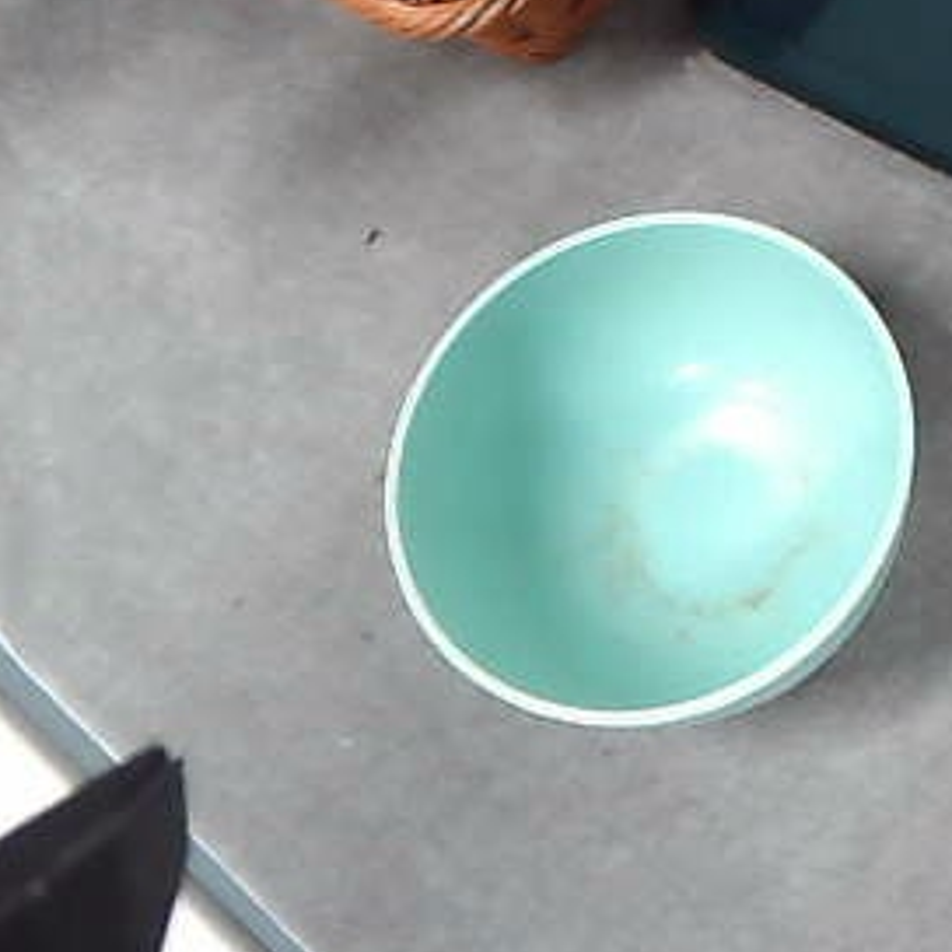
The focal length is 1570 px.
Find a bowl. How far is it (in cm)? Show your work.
Location: (652, 446)
Endpoints: (649, 215), (649, 722)
Apparent size = 722 - 215 = 507 px
Physical size ≈ 12.0 cm
Depth = focal length × physical size / apparent size = 1570 × 12.0 / 507 = 37.2 cm
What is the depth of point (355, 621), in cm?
40.8
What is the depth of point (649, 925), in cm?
35.4
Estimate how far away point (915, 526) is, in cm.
37.4
